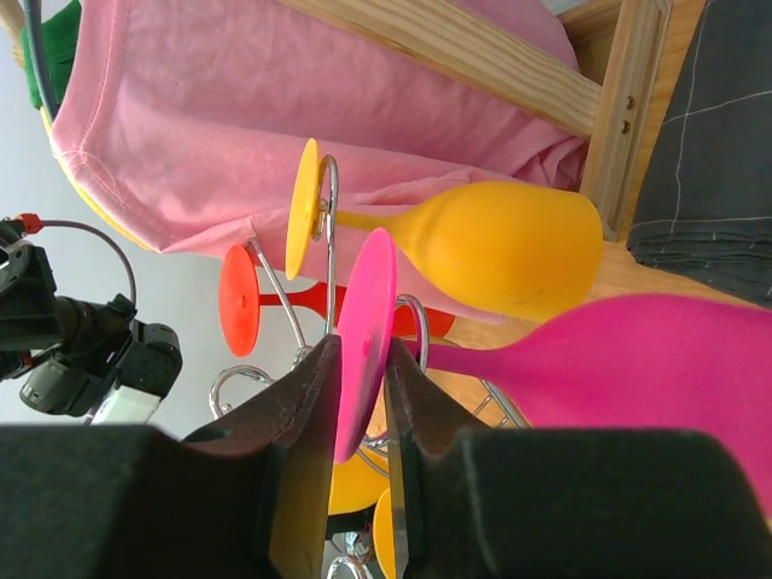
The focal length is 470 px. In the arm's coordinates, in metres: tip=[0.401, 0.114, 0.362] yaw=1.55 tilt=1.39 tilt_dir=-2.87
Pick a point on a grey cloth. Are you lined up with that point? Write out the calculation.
Grey cloth: at (703, 211)
Going straight down, the gripper lands at: (518, 369)
Error right in the picture ≈ -0.015 m (measured in the arm's xy plane; from this camera angle, the point appears right of the landing spot)
Error up in the picture ≈ 0.154 m
Picture right, in the arm's axes = (cos(yaw), sin(yaw)) = (cos(1.55), sin(1.55)) = (0.021, 1.000)
Picture up, in the arm's axes = (-sin(yaw), cos(yaw)) = (-1.000, 0.021)
Move = error right * picture right + error up * picture up = -0.015 * (0.021, 1.000) + 0.154 * (-1.000, 0.021) = (-0.154, -0.012) m
Target = tip + move = (0.401, 0.114) + (-0.154, -0.012) = (0.247, 0.102) m
Length of the move = sqrt((-0.154)^2 + (-0.012)^2) = 0.154 m
Lined up (within 0.02 m)? 0.154 >= 0.02, so no
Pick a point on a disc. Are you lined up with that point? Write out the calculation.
Disc: at (239, 286)
Going straight down, the gripper lands at: (518, 369)
Error right in the picture ≈ -0.179 m
Error up in the picture ≈ 0.078 m
Picture right, in the arm's axes = (cos(yaw), sin(yaw)) = (cos(1.55), sin(1.55)) = (0.021, 1.000)
Picture up, in the arm's axes = (-sin(yaw), cos(yaw)) = (-1.000, 0.021)
Move = error right * picture right + error up * picture up = -0.179 * (0.021, 1.000) + 0.078 * (-1.000, 0.021) = (-0.082, -0.177) m
Target = tip + move = (0.401, 0.114) + (-0.082, -0.177) = (0.319, -0.063) m
Length of the move = sqrt((-0.082)^2 + (-0.177)^2) = 0.195 m
Lined up (within 0.02 m)? 0.195 >= 0.02, so no
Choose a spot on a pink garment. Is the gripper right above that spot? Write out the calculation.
Pink garment: at (197, 99)
Going straight down, the gripper lands at: (518, 369)
Error right in the picture ≈ -0.146 m
Error up in the picture ≈ 0.190 m
Picture right, in the arm's axes = (cos(yaw), sin(yaw)) = (cos(1.55), sin(1.55)) = (0.021, 1.000)
Picture up, in the arm's axes = (-sin(yaw), cos(yaw)) = (-1.000, 0.021)
Move = error right * picture right + error up * picture up = -0.146 * (0.021, 1.000) + 0.190 * (-1.000, 0.021) = (-0.193, -0.142) m
Target = tip + move = (0.401, 0.114) + (-0.193, -0.142) = (0.208, -0.028) m
Length of the move = sqrt((-0.193)^2 + (-0.142)^2) = 0.240 m
Lined up (within 0.02 m)? 0.240 >= 0.02, so no
